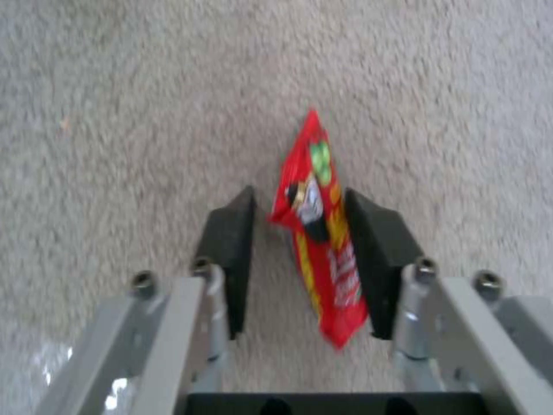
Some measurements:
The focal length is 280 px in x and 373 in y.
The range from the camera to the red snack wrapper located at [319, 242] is 11.9cm.
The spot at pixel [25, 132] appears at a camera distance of 11.1cm.
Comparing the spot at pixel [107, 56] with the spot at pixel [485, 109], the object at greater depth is the spot at pixel [485, 109].
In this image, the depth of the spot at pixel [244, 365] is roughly 12.1cm.
